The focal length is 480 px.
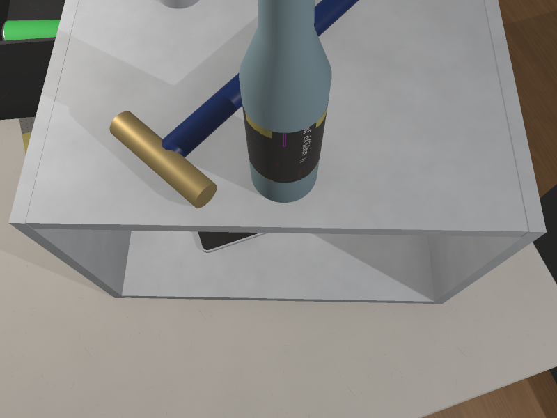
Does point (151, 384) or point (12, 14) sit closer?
point (151, 384)

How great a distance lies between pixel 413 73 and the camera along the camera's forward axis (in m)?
0.482

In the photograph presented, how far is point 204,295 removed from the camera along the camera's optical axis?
0.677 m

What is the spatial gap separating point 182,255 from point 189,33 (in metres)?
0.320

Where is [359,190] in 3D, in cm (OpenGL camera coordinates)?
(7.2, 1.6, -43.2)

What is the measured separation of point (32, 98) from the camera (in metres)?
0.766

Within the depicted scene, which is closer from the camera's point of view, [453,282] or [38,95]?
[453,282]

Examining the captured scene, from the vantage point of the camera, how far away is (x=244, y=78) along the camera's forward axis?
11.90 inches

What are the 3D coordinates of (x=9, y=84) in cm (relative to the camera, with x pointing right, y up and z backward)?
(-40.7, 18.8, -73.2)

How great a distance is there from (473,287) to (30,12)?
903 mm

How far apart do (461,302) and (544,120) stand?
1.423 metres

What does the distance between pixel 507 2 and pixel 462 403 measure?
1.628m

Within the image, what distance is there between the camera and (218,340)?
0.668 meters

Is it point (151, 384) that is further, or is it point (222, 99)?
point (151, 384)

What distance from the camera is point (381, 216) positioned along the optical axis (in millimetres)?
422

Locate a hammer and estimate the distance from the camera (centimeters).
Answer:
(198, 127), 43.1 centimeters

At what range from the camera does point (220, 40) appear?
50.0cm

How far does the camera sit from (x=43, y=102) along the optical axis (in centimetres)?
46.9
